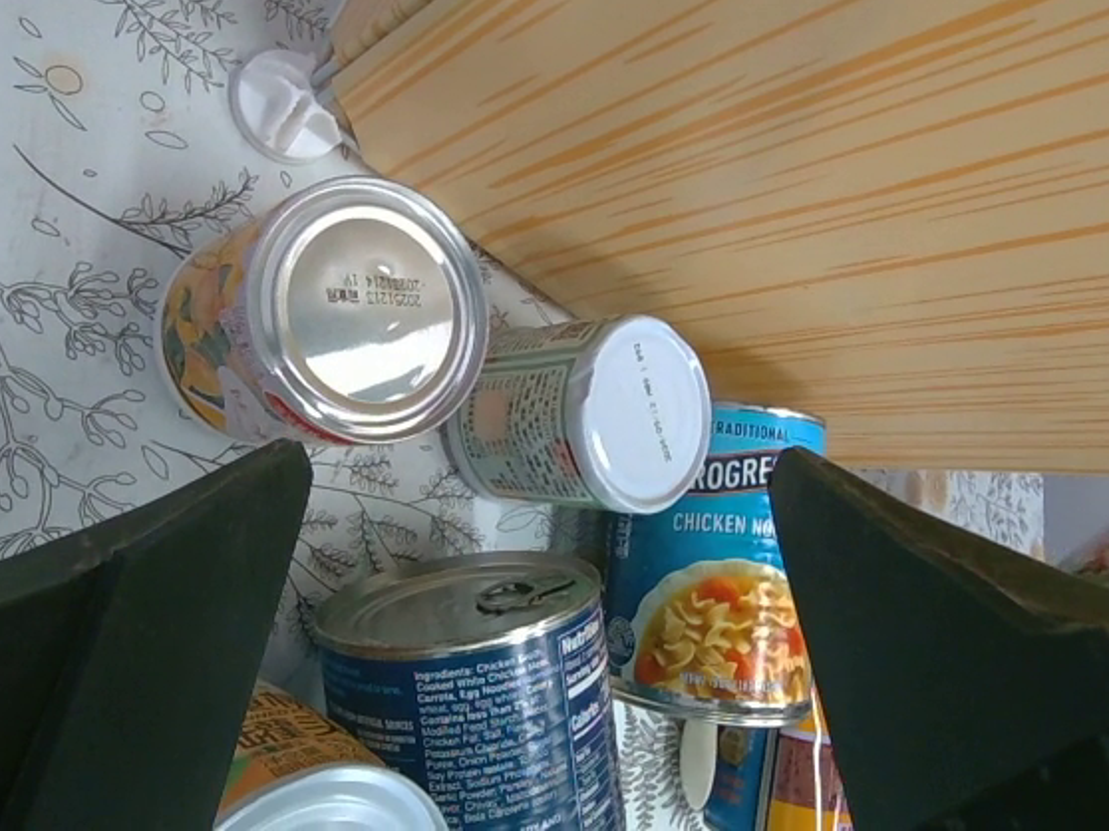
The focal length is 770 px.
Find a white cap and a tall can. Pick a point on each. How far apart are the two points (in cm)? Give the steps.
White cap: pixel (638, 408), depth ≈ 25.0 cm
Tall can: pixel (706, 643), depth ≈ 26.7 cm
Offset in the image plane ≈ 8.7 cm
Depth offset = 26.7 - 25.0 = 1.7 cm
Straight-line distance = sqrt(offset in the image plane^2 + depth offset^2) = sqrt(8.7^2 + 1.7^2) = 8.9 cm
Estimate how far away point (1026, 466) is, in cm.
32.1
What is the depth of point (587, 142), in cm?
21.5
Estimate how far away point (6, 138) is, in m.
0.20
